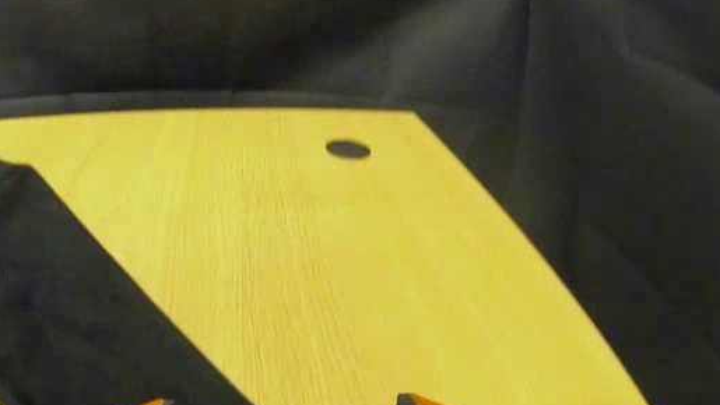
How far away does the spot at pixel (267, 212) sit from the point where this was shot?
39.0 cm

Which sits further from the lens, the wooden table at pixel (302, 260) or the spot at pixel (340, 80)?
the spot at pixel (340, 80)

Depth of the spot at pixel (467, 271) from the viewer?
35.7 cm

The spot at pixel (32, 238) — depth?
30.8 cm

